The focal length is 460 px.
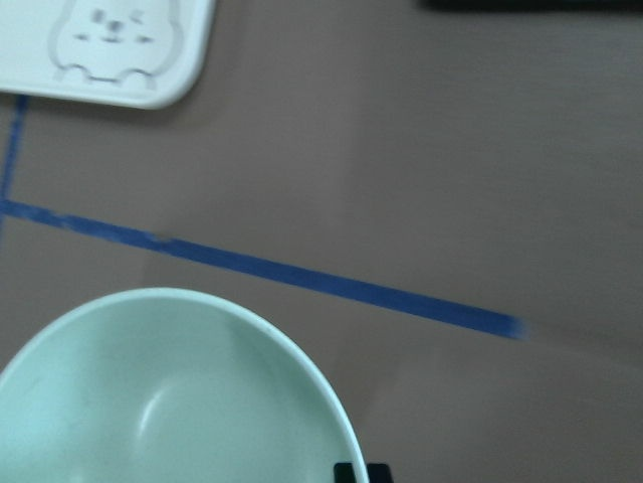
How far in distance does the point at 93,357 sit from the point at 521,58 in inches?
8.87

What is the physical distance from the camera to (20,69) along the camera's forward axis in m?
0.315

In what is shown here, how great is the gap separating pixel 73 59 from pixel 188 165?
4.63 inches

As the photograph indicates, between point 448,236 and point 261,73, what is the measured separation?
136 millimetres

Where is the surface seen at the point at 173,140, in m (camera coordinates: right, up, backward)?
(-0.088, 0.058, -0.272)

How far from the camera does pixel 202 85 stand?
270 mm

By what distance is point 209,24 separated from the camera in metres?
0.270

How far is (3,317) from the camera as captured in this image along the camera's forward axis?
29.9 cm

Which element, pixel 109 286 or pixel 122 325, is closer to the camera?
pixel 122 325

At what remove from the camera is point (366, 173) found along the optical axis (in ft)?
0.763

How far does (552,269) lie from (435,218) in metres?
0.054

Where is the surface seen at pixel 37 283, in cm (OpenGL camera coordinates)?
(-18.0, -2.7, -29.3)

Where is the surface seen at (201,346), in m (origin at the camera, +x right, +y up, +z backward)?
(-0.049, -0.043, -0.186)

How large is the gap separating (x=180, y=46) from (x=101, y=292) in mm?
152

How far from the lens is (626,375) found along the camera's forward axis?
7.40 inches

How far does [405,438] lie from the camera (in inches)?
8.33

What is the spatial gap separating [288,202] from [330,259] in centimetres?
3.8

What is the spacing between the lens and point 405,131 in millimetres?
229

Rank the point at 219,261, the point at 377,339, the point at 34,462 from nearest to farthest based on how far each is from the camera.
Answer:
the point at 34,462 < the point at 377,339 < the point at 219,261

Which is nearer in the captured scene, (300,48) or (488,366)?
(488,366)

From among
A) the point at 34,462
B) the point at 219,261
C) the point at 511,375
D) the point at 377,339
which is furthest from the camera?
the point at 219,261

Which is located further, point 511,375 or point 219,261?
point 219,261

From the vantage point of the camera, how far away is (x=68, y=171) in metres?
0.296
